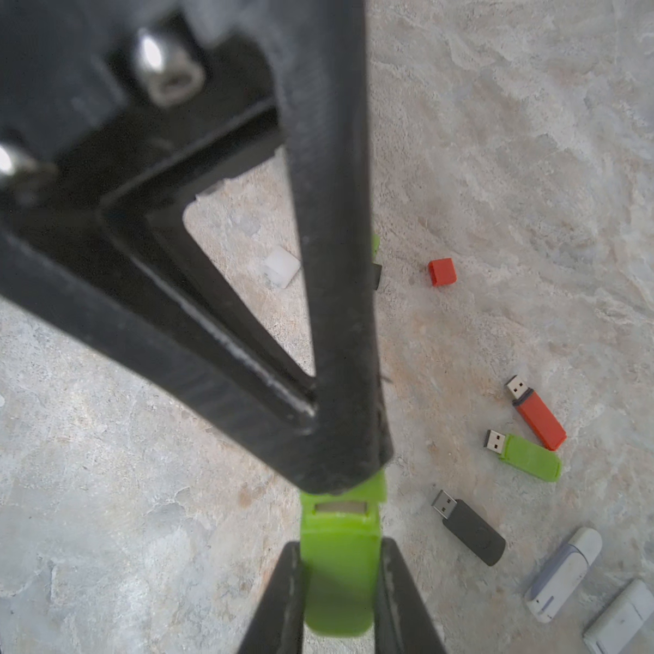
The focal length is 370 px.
Prompt: Measured only along the gripper's pointing direction, how far away from the fingertips is the green usb drive near <528, 457>? Use m. Round it.
Response: 0.13m more.

Prompt: Range to the red usb drive near <528, 405>? Use m. Round it.
Response: About 0.26m.

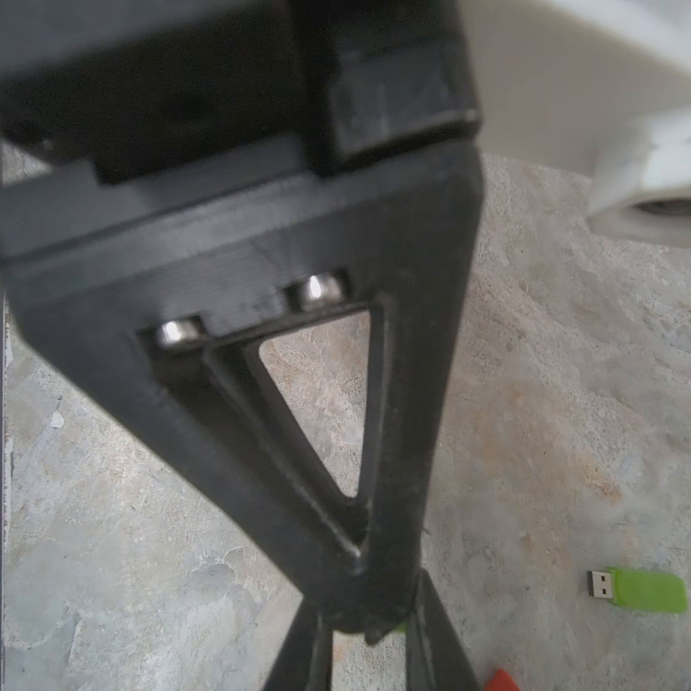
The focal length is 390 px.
Prompt: Measured only along the gripper's pointing direction, how far away from the fingertips is the green usb drive near <646, 591>? Use m. Round it.
Response: 0.08m more.

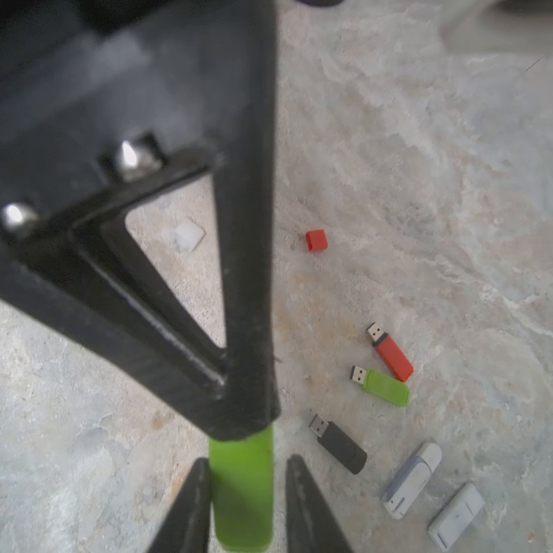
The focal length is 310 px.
Prompt: Measured only along the gripper's pointing direction, how far away from the fingertips is the green usb drive near <378, 385>? Use m. Round it.
Response: 0.15m more.

